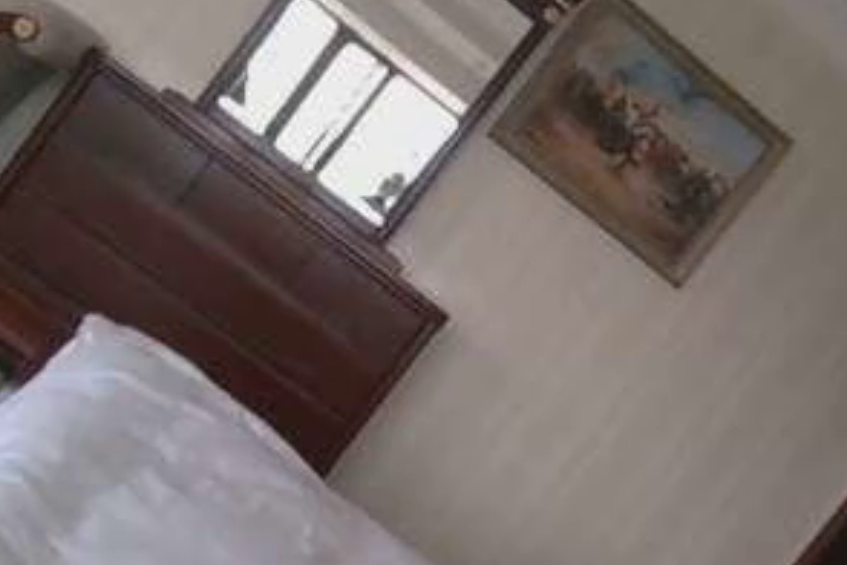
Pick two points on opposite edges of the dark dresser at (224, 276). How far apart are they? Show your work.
Real size ≈ 113.2 cm
Endpoints: (26, 141), (387, 388)
Size in the image = √((387 − 26)² + (388 − 141)²) = 437 px
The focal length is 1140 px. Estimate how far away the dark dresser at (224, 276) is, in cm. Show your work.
Depth = focal length × real size ÷ size in the image = 1140 × 113.2 ÷ 437 = 295.3 cm
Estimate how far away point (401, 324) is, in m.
3.14
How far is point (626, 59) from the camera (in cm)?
357.9
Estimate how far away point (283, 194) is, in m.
3.03
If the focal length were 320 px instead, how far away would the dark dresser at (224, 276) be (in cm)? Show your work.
Depth = focal length × real size ÷ size in the image = 320 × 113.2 ÷ 437 = 82.9 cm
